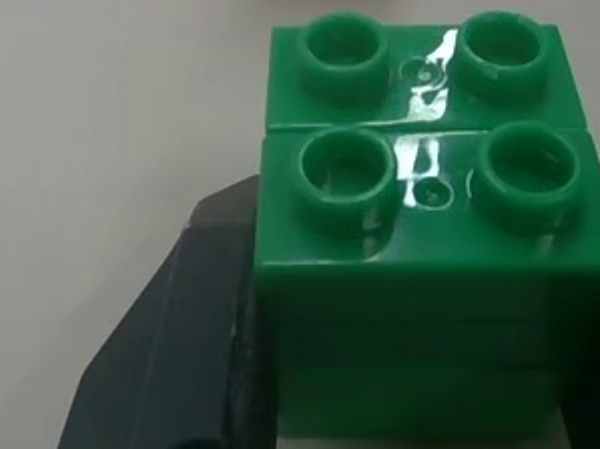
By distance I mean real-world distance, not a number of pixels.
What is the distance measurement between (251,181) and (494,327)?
30mm

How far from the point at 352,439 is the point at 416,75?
0.040m

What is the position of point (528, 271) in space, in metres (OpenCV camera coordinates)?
(0.020, 0.004, 0.068)

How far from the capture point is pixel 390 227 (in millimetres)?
71

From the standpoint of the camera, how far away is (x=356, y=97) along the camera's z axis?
79 mm

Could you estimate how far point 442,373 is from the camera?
8.2 cm

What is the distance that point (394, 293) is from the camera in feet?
0.232

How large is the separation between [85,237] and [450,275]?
0.055m

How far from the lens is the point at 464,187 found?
0.073 meters

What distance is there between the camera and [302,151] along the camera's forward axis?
71 millimetres

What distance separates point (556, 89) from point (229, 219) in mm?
36

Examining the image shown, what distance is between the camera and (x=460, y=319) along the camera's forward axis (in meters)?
0.074

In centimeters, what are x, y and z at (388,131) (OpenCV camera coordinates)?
(0.9, -0.9, 7.8)

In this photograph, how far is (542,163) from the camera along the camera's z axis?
73mm

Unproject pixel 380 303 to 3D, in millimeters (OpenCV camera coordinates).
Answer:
(7, 7, 72)

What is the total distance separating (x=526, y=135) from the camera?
72 mm
